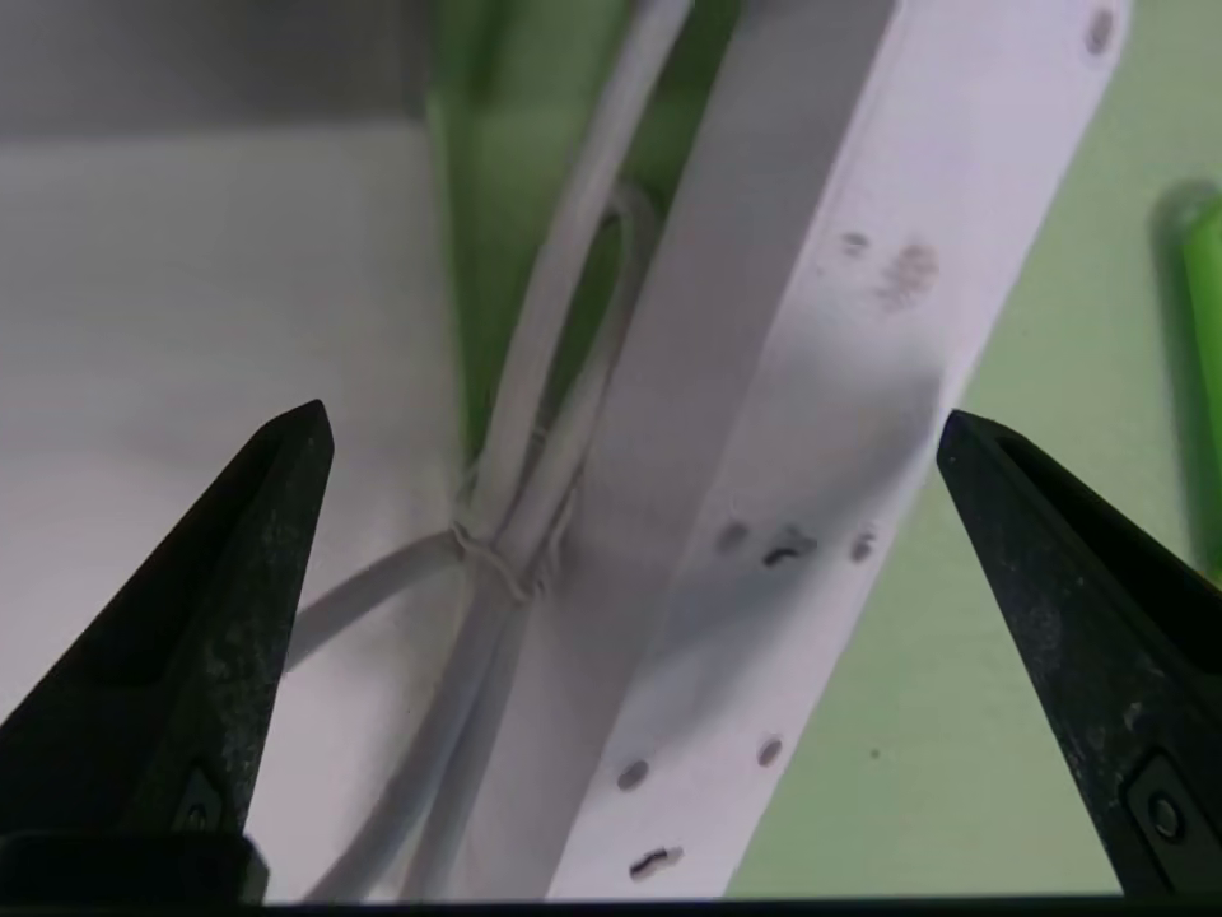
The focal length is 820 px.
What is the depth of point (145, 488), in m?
0.186
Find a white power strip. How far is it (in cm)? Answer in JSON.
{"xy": [898, 116], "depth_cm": 10.5}
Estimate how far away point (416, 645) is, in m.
0.191
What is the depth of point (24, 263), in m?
0.174
